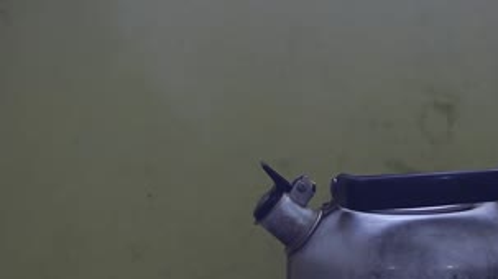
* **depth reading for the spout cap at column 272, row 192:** 40.2 in
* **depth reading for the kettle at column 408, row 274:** 37.4 in
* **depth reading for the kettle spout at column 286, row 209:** 40.1 in
